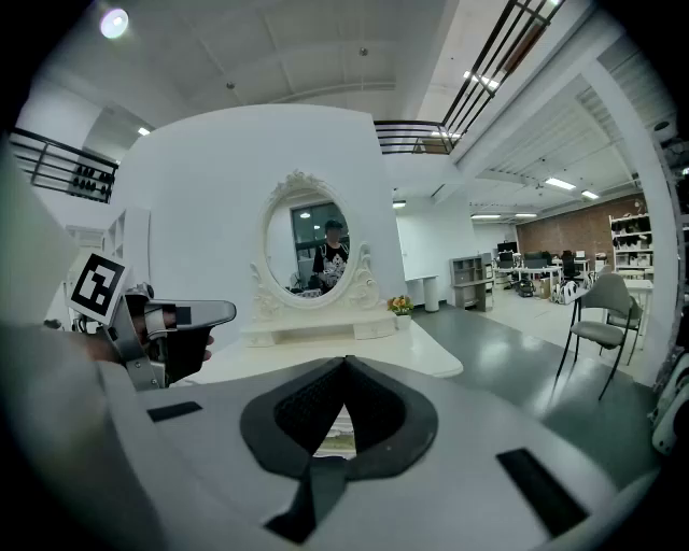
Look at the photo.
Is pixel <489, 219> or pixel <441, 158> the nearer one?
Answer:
Pixel <441, 158>.
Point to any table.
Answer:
<356, 349>
